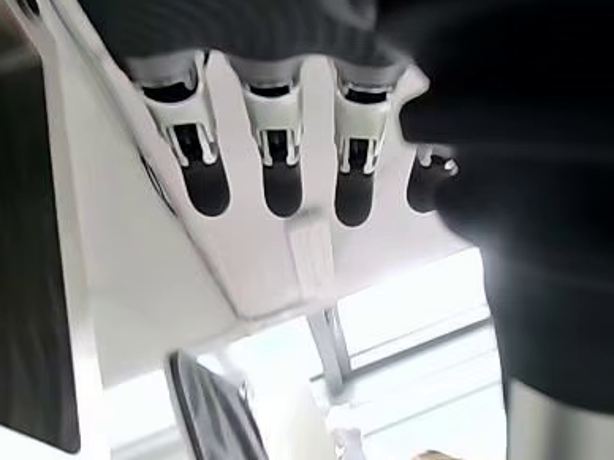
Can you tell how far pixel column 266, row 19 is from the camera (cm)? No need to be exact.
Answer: 8 cm
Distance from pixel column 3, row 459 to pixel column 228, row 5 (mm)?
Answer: 128 mm
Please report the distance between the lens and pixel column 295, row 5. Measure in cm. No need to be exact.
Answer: 7 cm
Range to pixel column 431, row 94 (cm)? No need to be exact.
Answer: 6 cm
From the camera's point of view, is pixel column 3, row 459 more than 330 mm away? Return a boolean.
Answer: false
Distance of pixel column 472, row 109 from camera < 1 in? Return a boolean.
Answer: false
